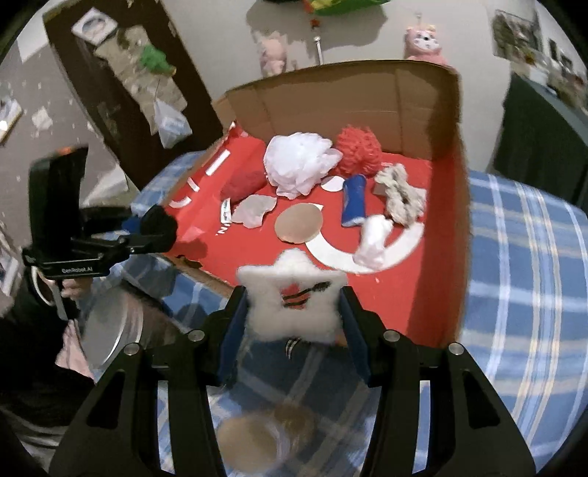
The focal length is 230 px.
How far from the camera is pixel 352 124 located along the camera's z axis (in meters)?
0.28

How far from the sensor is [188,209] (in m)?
0.32

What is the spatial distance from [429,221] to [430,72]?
170mm

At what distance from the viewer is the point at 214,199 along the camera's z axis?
1.091ft

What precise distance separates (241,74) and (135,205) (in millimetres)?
1120

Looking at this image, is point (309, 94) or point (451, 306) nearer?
point (451, 306)

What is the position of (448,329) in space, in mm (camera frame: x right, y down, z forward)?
(88, 54, 97)

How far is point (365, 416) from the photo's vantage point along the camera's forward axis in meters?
0.12

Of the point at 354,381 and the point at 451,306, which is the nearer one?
the point at 451,306

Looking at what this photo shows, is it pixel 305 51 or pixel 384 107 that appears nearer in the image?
pixel 384 107

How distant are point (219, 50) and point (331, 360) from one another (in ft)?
5.21

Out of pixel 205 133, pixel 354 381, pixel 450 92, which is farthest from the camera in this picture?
pixel 205 133

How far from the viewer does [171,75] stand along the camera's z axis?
1.02 metres

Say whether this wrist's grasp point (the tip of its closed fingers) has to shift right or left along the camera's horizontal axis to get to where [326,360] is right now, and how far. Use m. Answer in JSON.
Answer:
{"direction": "right", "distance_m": 0.026}

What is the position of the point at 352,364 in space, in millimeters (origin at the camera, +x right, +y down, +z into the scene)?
(46, 100, 149)

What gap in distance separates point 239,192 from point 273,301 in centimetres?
22.4

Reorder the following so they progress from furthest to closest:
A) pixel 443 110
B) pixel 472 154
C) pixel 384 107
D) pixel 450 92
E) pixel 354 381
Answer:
pixel 472 154, pixel 384 107, pixel 443 110, pixel 450 92, pixel 354 381

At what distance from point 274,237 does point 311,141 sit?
0.12 m

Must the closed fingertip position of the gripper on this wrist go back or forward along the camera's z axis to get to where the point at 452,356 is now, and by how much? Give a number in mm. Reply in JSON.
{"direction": "back", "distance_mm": 72}

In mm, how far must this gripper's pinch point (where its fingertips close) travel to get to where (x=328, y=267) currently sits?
92

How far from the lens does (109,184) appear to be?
2.948 ft

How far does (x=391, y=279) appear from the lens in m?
0.18

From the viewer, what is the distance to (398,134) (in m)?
0.26

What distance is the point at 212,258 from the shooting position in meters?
0.27

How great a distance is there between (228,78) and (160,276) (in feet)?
4.70

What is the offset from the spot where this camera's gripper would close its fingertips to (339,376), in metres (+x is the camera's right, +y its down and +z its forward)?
(0.035, 0.073, 0.018)

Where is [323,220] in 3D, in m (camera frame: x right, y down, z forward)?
(0.035, -0.016, 0.252)
